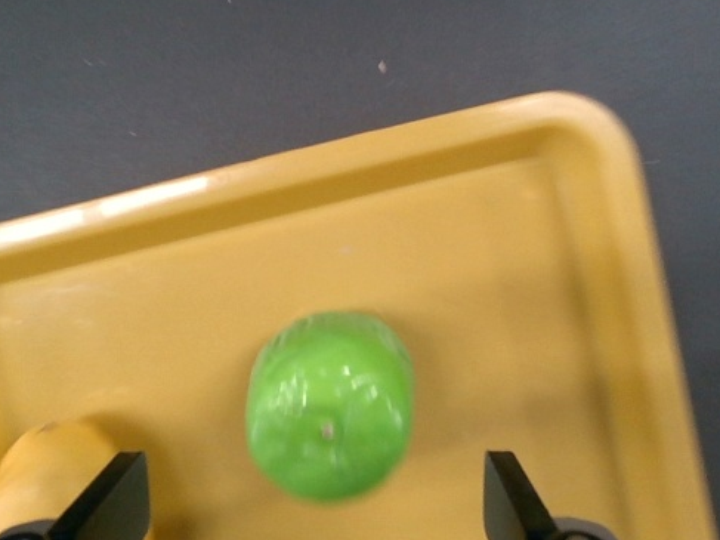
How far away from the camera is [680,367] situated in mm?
271

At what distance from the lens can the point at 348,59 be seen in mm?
259

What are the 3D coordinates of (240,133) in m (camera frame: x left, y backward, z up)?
(0.055, -0.259, 0.062)

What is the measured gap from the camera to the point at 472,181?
0.857 feet

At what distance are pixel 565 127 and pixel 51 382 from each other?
255 mm

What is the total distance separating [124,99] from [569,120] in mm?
195

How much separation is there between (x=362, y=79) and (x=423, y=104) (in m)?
0.030

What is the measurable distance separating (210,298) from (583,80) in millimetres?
197

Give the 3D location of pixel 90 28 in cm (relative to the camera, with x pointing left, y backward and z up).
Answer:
(12.2, -25.4, 10.9)

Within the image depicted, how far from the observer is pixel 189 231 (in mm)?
253

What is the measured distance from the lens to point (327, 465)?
0.192 m

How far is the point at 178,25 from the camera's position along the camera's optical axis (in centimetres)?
25.5

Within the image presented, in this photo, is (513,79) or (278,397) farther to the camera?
(513,79)

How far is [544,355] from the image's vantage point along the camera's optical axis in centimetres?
26.5

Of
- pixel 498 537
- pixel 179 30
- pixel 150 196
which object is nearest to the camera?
pixel 498 537

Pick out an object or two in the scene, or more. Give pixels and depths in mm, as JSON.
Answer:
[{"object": "apple", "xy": [331, 406], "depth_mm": 191}]

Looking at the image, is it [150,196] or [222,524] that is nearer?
[150,196]

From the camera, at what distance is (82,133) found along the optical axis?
0.839ft
